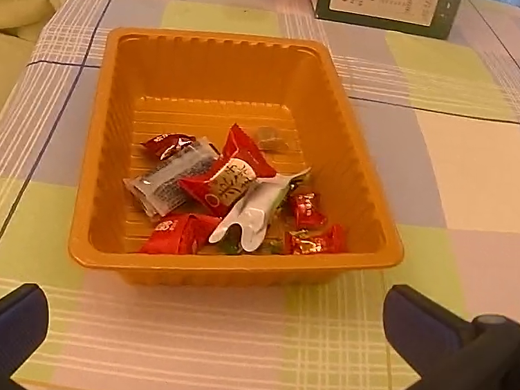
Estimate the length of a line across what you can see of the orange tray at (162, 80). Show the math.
Physical size: about 21.4 cm
Edges: (84, 154), (371, 162)
Apparent size = sqrt((371 - 84)^2 + (162 - 154)^2) = 287 px
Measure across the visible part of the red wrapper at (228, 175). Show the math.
Physical size: about 6.1 cm
Edges: (202, 203), (256, 147)
Apparent size = sqrt((256 - 202)^2 + (203 - 147)^2) = 78 px
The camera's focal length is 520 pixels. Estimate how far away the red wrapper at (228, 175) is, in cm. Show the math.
Depth = focal length * physical size / apparent size = 520 * 6.1 / 78 = 40.7 cm
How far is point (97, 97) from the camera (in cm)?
40.7
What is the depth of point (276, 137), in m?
0.475
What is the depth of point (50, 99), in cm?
50.0
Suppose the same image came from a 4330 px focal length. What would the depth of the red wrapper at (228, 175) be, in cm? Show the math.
Depth = focal length * physical size / apparent size = 4330 * 6.1 / 78 = 338.6 cm
